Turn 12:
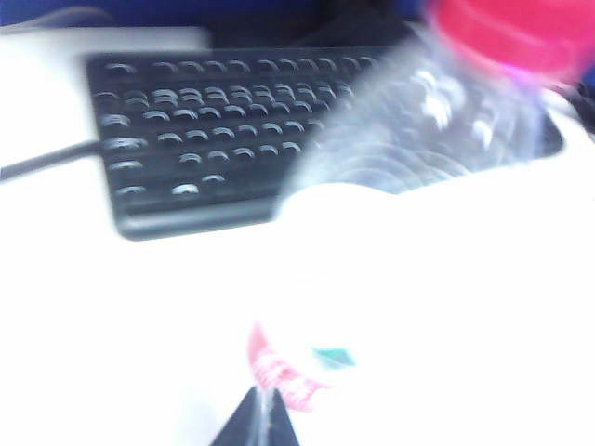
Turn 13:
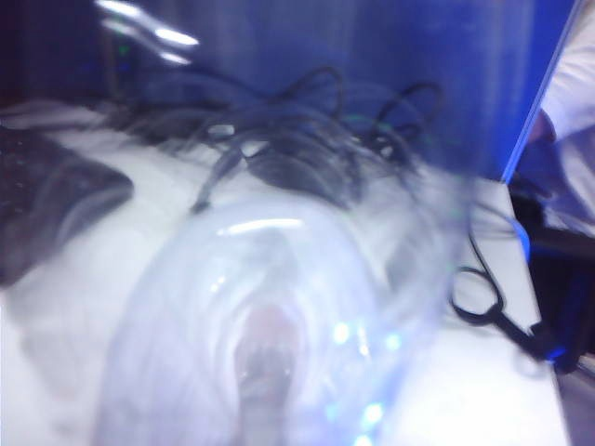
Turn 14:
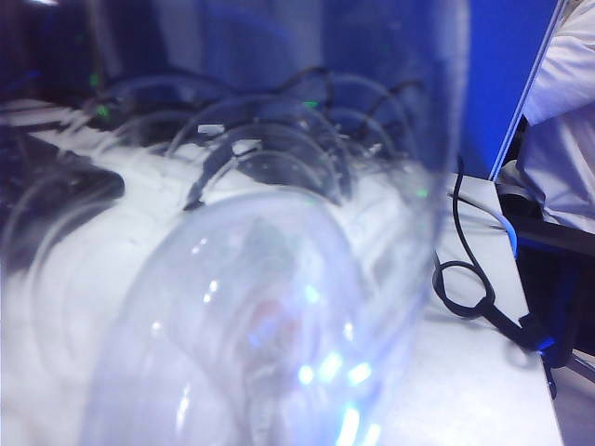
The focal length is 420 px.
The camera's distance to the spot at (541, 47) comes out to 13.4 inches.
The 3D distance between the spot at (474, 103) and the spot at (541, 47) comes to 2.6 inches.
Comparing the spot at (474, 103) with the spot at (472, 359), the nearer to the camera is the spot at (472, 359).
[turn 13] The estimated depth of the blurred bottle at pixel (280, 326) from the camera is 8.8 inches.
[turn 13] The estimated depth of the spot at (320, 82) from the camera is 15.0 inches.
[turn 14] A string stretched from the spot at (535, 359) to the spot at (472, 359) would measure 1.5 inches.
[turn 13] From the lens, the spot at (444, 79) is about 14.6 inches away.
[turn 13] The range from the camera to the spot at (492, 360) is 9.4 inches.
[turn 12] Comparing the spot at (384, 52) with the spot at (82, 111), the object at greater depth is the spot at (384, 52).
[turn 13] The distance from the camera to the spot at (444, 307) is 10.6 inches.
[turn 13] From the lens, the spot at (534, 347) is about 9.6 inches away.
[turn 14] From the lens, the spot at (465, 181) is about 16.2 inches away.
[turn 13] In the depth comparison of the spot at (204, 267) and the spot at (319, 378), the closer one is the spot at (319, 378).
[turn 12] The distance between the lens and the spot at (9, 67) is 13.0 inches.
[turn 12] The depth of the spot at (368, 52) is 16.1 inches.
